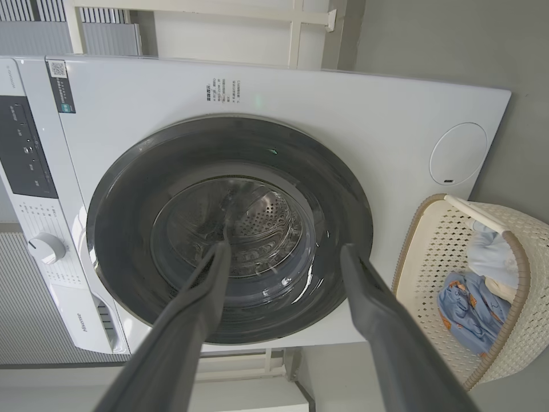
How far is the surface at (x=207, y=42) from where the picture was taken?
43.2 inches

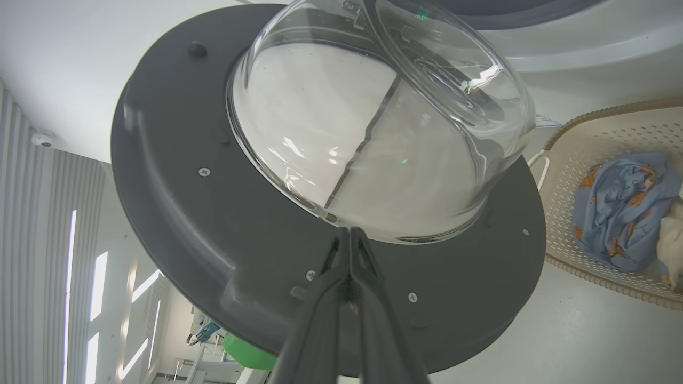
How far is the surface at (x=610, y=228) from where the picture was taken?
14.8 inches

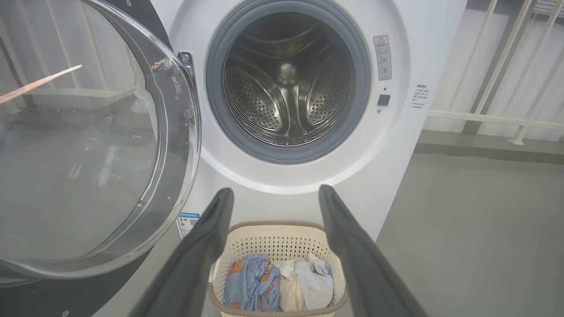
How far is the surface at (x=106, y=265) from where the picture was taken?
6.9 inches

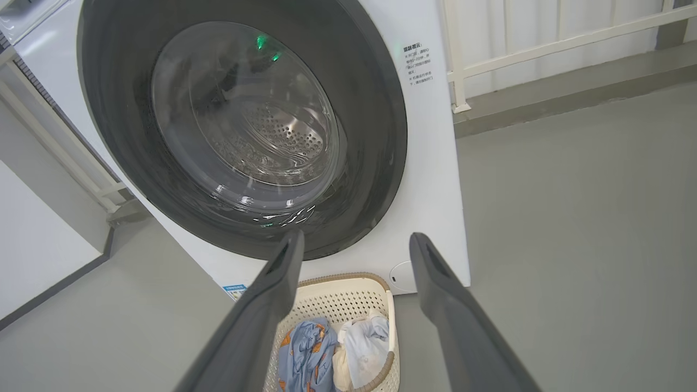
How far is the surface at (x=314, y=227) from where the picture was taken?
18.0 inches

